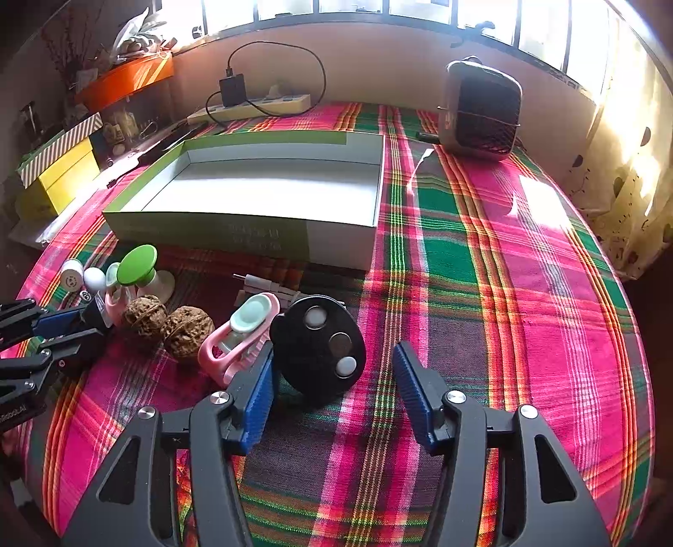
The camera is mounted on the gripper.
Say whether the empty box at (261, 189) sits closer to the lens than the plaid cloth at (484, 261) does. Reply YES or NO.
NO
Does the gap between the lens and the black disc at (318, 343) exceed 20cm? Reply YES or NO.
NO
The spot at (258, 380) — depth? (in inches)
About 3in from the camera.
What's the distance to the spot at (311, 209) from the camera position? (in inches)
Around 8in.
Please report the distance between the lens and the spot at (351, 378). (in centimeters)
I'd estimate 11cm.
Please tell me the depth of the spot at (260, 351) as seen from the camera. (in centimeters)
10cm, roughly.
